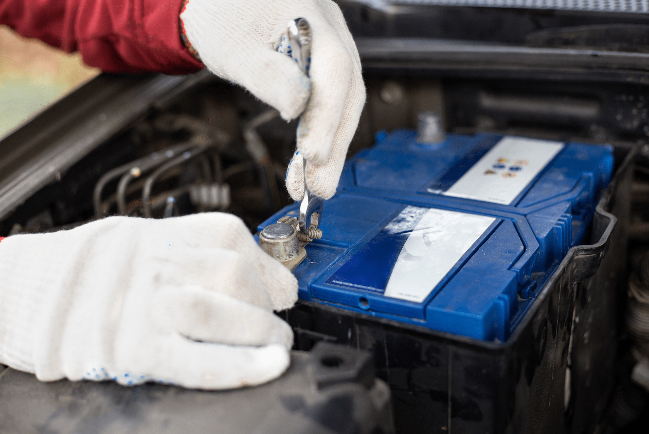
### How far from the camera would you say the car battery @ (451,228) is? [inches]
24.5 inches.

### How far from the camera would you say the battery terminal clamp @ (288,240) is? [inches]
23.2 inches.

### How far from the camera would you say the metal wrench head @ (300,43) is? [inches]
22.3 inches.

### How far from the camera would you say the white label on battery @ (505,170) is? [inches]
28.5 inches.

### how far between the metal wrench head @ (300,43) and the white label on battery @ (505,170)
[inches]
9.7 inches.

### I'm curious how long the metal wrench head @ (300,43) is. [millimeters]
37 millimeters.

